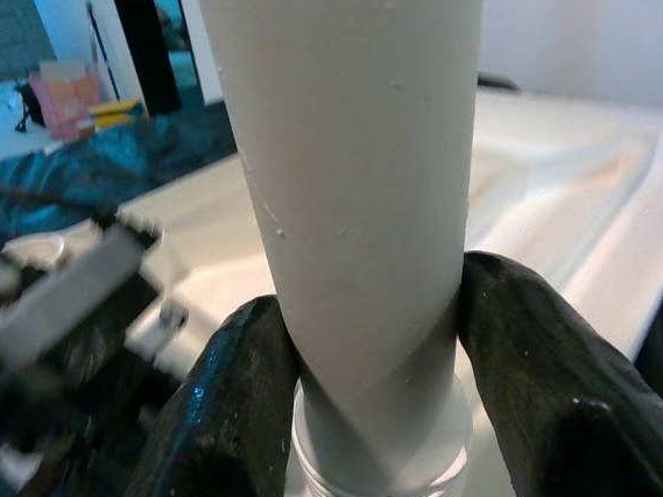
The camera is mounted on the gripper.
sensor-to-pixel (x=329, y=313) distance	76 mm
greater camera distance (pixel (x=359, y=84), pixel (x=416, y=451))	pixel (x=416, y=451)
pixel (x=598, y=336) z distance from camera	66 mm
pixel (x=494, y=288) depth (from camera)	77 mm
range to pixel (x=520, y=296)	73 mm
